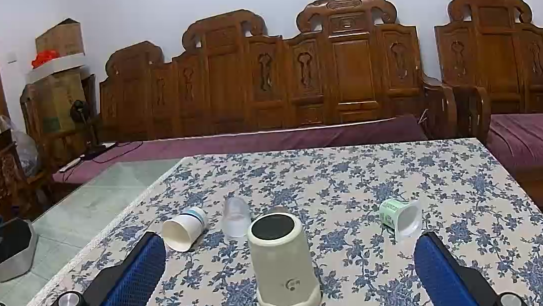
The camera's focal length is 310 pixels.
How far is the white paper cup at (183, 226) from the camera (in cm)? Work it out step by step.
Physical span ≈ 6.1 cm
Opposite edges: (172, 217), (197, 238)
Span in pixels = sqrt((197 - 172)^2 + (238 - 217)^2) = 33 px
Distance = focal length * physical span / span in pixels = 310 * 6.1 / 33 = 57.3 cm
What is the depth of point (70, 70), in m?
1.789
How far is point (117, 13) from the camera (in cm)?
178.9
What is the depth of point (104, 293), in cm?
7.3
